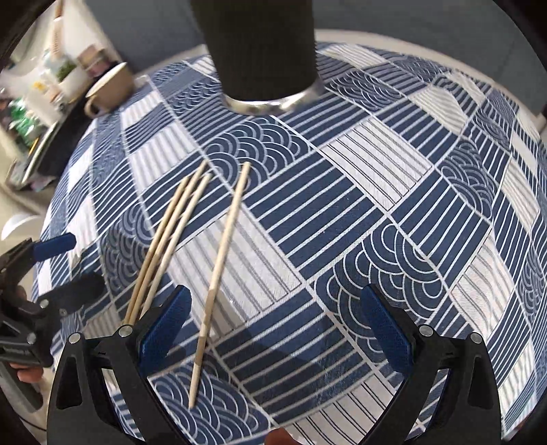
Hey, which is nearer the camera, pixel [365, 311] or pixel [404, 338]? pixel [404, 338]
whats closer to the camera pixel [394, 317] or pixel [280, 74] pixel [394, 317]
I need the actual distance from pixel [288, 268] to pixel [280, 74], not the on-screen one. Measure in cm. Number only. 16.1
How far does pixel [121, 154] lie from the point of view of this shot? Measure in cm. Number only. 20.8
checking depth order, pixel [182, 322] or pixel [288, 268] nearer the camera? pixel [182, 322]
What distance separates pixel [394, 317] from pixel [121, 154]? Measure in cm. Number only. 31.0
